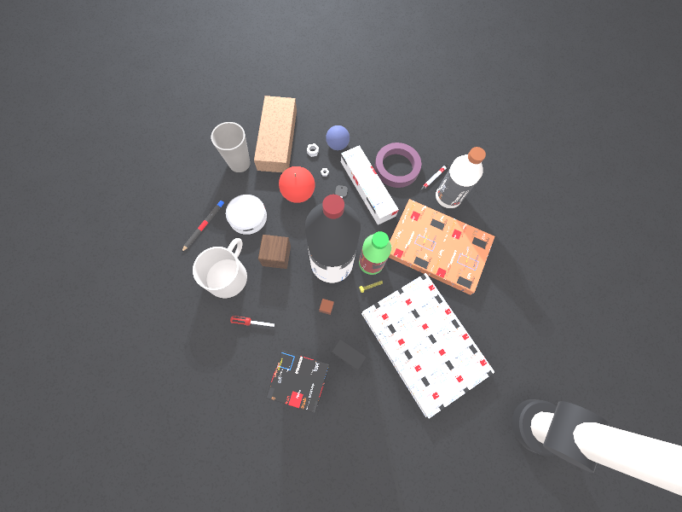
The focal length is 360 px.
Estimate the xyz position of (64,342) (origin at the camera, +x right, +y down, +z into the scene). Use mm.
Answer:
(-555, 174, 723)

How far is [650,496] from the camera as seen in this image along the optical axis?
2.205 feet

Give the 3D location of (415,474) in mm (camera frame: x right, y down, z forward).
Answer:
(139, 407, 671)

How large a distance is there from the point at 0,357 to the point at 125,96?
2.120ft

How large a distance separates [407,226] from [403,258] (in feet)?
0.252

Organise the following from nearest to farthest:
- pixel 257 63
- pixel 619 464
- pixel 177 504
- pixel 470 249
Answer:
pixel 619 464 → pixel 177 504 → pixel 470 249 → pixel 257 63

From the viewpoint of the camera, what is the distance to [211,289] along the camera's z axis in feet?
2.252

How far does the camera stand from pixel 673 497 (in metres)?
0.672

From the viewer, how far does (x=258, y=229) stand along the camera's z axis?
2.626ft

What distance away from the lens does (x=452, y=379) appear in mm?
703

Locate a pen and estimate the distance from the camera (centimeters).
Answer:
[203, 225], 80.0 centimeters

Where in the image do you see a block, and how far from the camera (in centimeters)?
(274, 251), 74.0 centimeters

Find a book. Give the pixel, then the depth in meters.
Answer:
(427,345), 0.721 meters

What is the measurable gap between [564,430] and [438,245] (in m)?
0.396

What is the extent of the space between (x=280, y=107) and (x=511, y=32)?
704 mm

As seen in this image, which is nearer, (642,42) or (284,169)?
(284,169)

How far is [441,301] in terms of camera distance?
0.750m

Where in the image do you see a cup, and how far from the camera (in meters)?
(231, 139), 0.817 meters

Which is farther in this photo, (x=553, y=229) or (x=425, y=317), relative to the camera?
(x=553, y=229)

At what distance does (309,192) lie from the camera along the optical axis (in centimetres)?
78.9

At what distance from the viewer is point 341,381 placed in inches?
28.24
